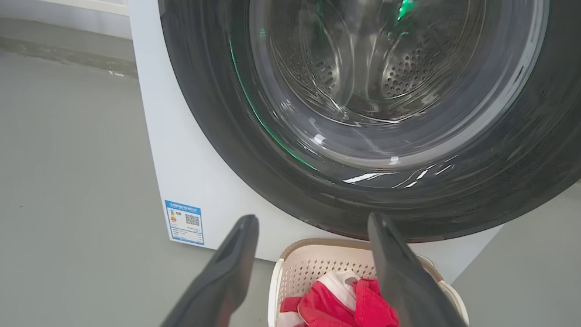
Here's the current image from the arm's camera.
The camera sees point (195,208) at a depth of 55.6 cm.
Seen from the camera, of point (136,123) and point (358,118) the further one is point (136,123).
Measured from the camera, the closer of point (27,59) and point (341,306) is point (341,306).
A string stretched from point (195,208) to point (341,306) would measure 32.2 cm.
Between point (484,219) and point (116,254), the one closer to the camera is point (484,219).
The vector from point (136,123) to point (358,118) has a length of 81.9 cm.
